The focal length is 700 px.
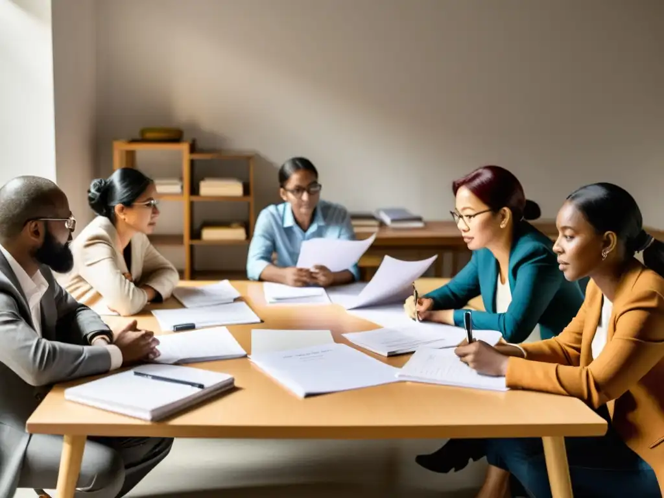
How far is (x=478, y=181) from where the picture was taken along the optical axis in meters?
2.21

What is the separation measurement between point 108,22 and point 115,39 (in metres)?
0.11

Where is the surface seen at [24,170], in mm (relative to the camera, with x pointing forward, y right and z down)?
(3551, -1550, -398)

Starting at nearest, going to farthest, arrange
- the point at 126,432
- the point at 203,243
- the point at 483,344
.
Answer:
the point at 126,432 → the point at 483,344 → the point at 203,243

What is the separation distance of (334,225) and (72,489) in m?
2.03

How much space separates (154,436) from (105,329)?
1.94ft

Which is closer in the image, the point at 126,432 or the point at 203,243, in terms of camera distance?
the point at 126,432

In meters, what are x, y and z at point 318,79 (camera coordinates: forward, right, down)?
(4.72, -0.09, -1.14)

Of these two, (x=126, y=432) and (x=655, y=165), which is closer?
(x=126, y=432)

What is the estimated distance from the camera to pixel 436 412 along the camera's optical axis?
1492 millimetres

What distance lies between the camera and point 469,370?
172cm

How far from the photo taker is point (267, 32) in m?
4.63

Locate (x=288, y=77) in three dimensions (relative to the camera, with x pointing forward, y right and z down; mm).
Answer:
(4699, -288, -1146)

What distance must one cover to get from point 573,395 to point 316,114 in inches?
136

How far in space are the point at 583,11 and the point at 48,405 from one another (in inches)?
176

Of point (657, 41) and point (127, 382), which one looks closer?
point (127, 382)

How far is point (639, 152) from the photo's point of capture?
16.4ft

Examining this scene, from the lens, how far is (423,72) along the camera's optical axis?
478cm

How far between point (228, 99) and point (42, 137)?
1.42m

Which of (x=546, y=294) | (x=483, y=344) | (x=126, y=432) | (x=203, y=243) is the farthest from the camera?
(x=203, y=243)

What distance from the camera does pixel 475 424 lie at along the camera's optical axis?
143 cm

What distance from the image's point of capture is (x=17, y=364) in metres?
1.59

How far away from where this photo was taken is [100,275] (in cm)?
230
